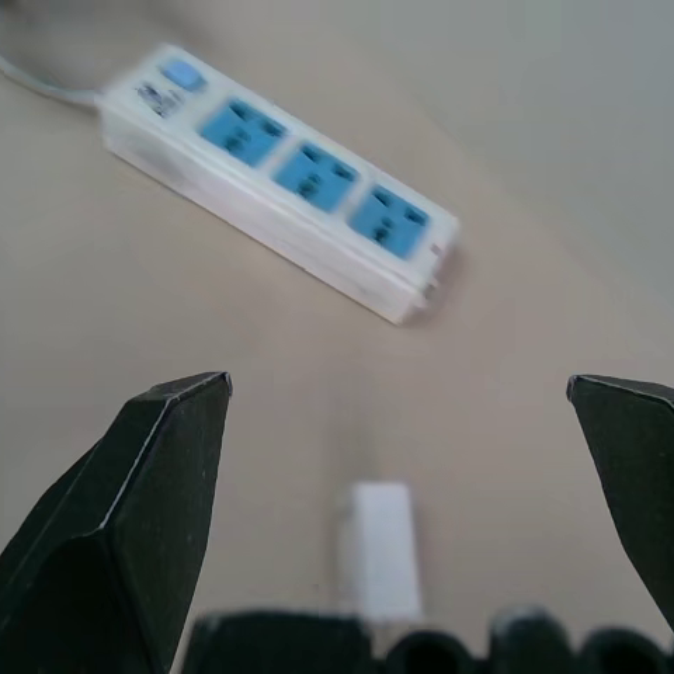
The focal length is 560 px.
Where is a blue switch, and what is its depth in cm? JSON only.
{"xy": [177, 70], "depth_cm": 26.8}
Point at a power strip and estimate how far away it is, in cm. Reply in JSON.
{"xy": [202, 134], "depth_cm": 26.0}
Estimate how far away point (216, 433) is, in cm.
9.8
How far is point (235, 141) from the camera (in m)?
0.27
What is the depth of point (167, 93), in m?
0.26
